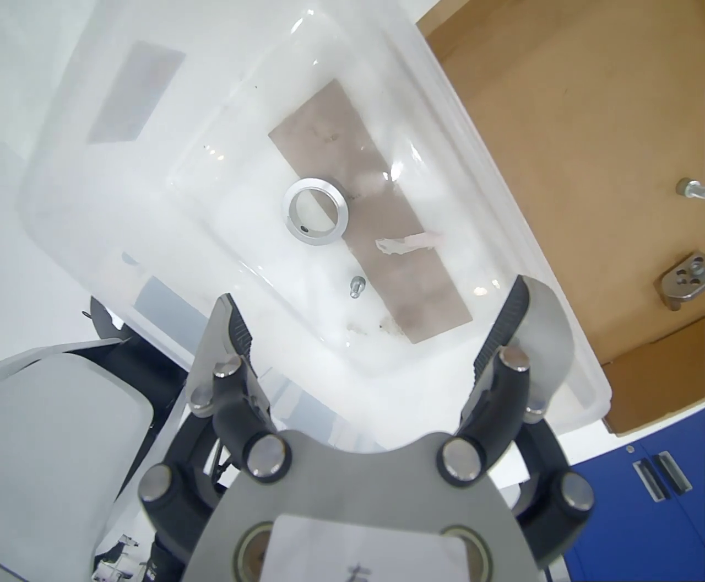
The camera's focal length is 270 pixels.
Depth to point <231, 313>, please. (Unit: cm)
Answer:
10.5
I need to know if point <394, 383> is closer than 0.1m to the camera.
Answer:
No.
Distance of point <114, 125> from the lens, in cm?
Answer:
11.9
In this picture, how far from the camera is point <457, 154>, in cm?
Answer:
17.4
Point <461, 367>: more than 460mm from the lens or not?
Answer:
No.
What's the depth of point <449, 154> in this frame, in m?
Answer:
0.176
